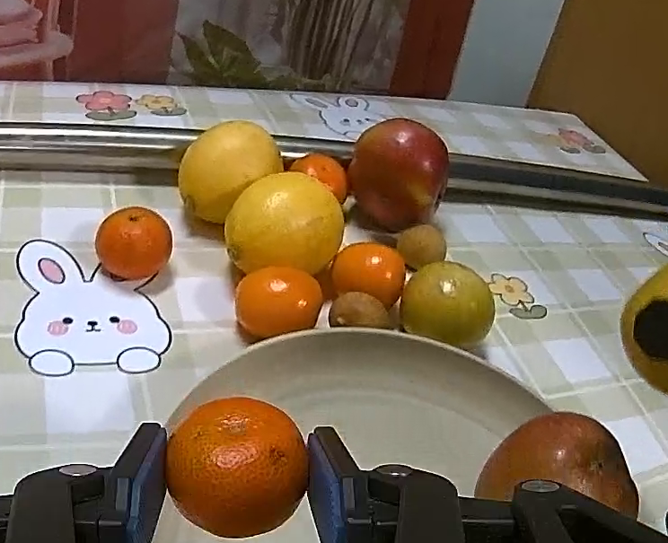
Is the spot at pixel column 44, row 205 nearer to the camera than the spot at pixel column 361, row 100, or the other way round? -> the spot at pixel column 44, row 205
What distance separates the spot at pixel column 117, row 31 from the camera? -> 62.0 cm
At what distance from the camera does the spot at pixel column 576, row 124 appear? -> 67.3 cm
